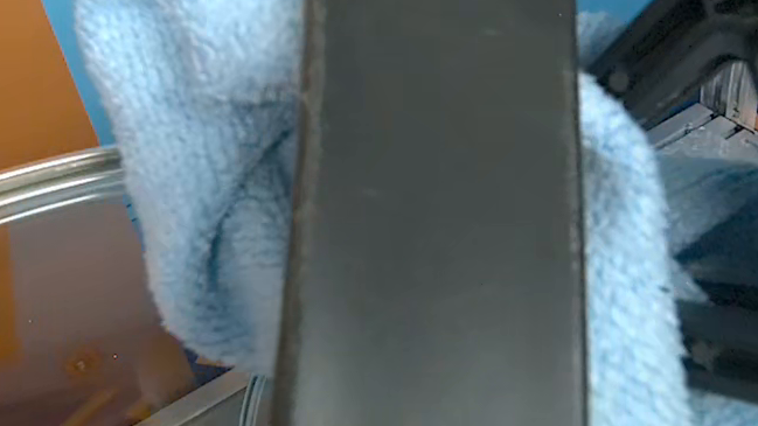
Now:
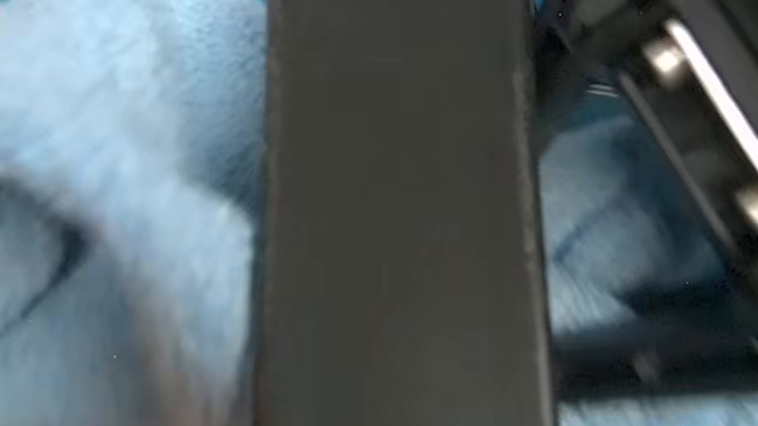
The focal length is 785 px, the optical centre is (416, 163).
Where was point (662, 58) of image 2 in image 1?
moved
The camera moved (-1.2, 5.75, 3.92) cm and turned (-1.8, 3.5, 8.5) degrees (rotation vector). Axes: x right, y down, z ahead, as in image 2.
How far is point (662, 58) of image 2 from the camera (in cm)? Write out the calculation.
Match in image 1: it moved, so can't triangulate
Estimated depth ≈ 10.1 cm
